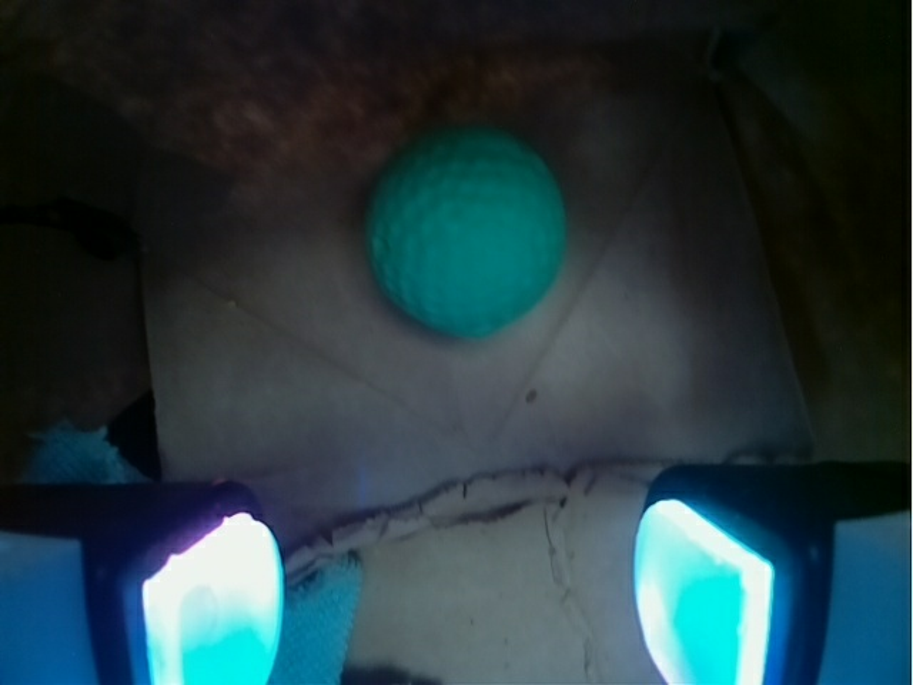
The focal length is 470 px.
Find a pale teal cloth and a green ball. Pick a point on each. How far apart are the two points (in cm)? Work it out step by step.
Pale teal cloth: at (64, 454), depth ~ 9.3 cm
Green ball: at (467, 233), depth ~ 8.8 cm
Offset in the image plane ~ 9.4 cm
Depth offset = 9.3 - 8.8 = 0.5 cm
Straight-line distance = sqrt(offset in the image plane**2 + depth offset**2) = sqrt(9.4**2 + 0.5**2) = 9.4 cm
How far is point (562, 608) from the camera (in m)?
0.125
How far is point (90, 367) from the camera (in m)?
0.109
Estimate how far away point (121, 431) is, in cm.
11.2
